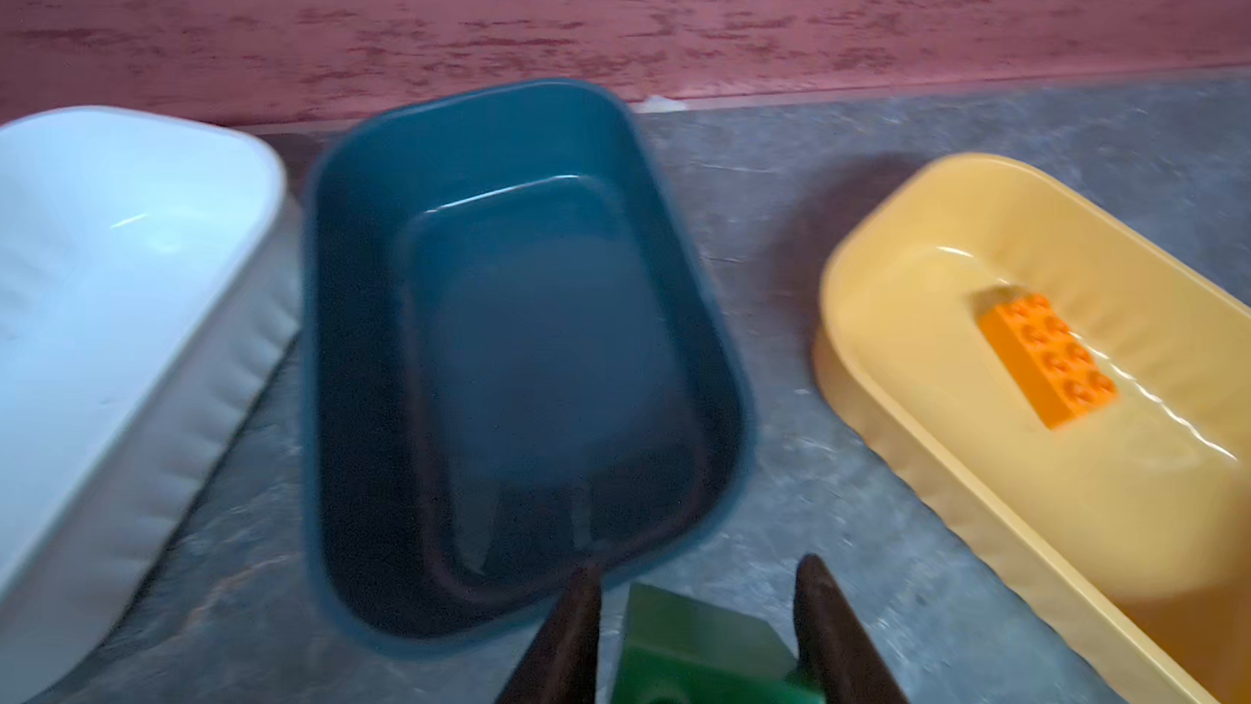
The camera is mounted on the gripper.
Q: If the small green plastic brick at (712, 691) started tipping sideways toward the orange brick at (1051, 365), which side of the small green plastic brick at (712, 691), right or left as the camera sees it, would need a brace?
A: Right.
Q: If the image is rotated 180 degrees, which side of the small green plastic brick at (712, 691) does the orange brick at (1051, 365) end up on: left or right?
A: Left.
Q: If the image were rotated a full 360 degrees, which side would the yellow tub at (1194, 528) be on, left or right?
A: Right.
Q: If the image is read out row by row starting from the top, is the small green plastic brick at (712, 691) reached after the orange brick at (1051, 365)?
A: Yes.
